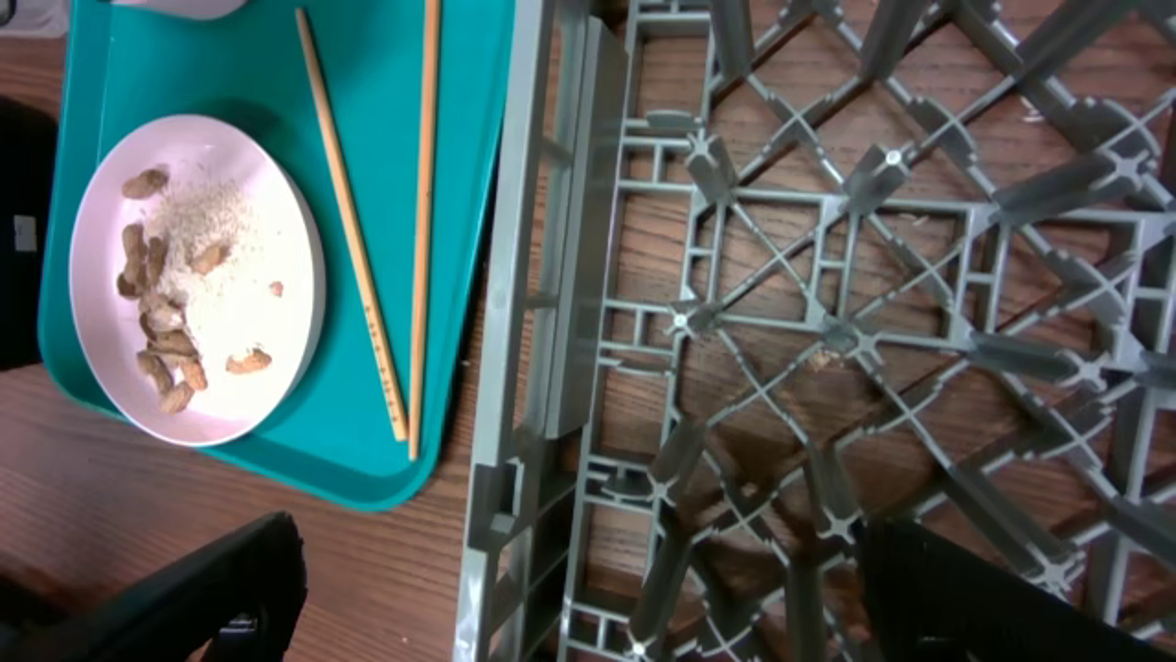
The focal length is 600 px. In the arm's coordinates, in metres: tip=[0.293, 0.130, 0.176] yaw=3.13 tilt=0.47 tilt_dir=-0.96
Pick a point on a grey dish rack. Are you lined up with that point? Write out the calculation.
Grey dish rack: at (565, 330)
Where the gripper would land: (699, 386)
Offset right in the picture ≈ -0.045 m
Offset up in the picture ≈ 0.027 m
Picture right, in the arm's axes = (cos(yaw), sin(yaw)) = (cos(3.13), sin(3.13)) = (-1.000, 0.012)
Picture up, in the arm's axes = (-sin(yaw), cos(yaw)) = (-0.012, -1.000)
Move = offset right × picture right + offset up × picture up = -0.045 × (-1.000, 0.012) + 0.027 × (-0.012, -1.000) = (0.045, -0.028) m
New position = tip + move = (0.293, 0.130) + (0.045, -0.028) = (0.338, 0.102) m
Length of the move = √(0.045² + (-0.028)²) = 0.053 m
Lined up (within 0.02 m)? 0.053 ≥ 0.02, so no
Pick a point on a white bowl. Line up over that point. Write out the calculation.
White bowl: at (190, 144)
Where the gripper would land: (699, 386)
Offset right in the picture ≈ -0.294 m
Offset up in the picture ≈ 0.129 m
Picture right, in the arm's axes = (cos(yaw), sin(yaw)) = (cos(3.13), sin(3.13)) = (-1.000, 0.012)
Picture up, in the arm's axes = (-sin(yaw), cos(yaw)) = (-0.012, -1.000)
Move = offset right × picture right + offset up × picture up = -0.294 × (-1.000, 0.012) + 0.129 × (-0.012, -1.000) = (0.292, -0.133) m
New position = tip + move = (0.293, 0.130) + (0.292, -0.133) = (0.585, -0.003) m
Length of the move = √(0.292² + (-0.133)²) = 0.321 m
Lined up before moving (within 0.02 m)? 0.321 ≥ 0.02, so no
